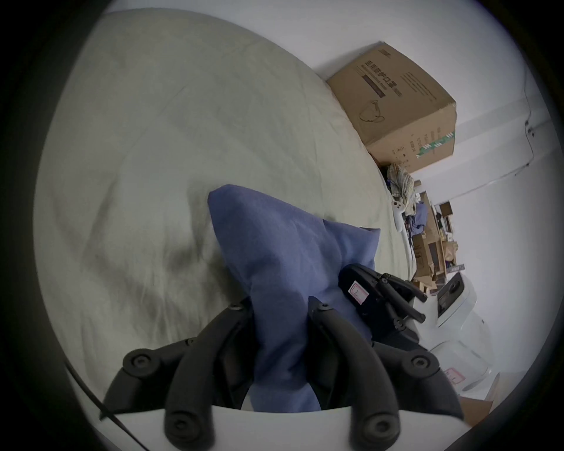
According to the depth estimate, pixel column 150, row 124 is 10.6 cm from the camera.
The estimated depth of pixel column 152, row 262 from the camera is 9.0 cm.
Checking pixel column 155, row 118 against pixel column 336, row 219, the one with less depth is pixel column 155, row 118.
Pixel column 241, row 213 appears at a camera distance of 11.4 cm.
